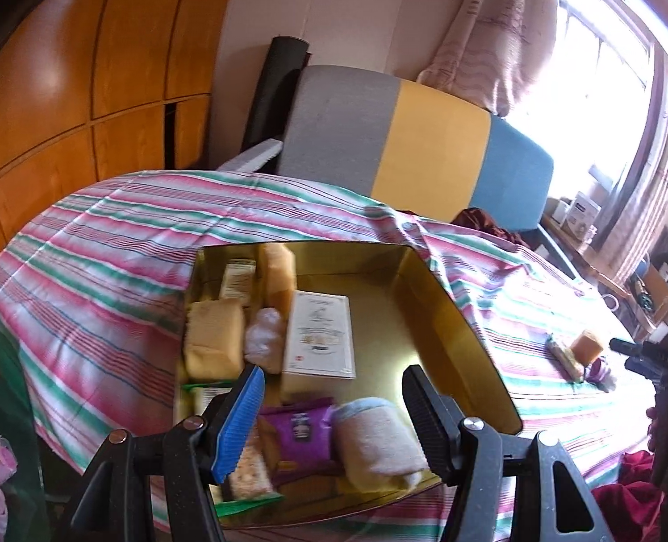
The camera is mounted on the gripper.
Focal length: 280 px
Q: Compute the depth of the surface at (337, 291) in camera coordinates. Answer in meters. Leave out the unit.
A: 0.340
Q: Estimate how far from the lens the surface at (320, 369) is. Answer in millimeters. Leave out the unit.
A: 187
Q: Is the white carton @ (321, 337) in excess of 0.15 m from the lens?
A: Yes.
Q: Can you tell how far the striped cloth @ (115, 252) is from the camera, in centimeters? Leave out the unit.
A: 31.5
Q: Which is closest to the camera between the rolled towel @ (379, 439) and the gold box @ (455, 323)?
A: rolled towel
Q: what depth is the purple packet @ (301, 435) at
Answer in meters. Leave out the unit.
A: 0.159
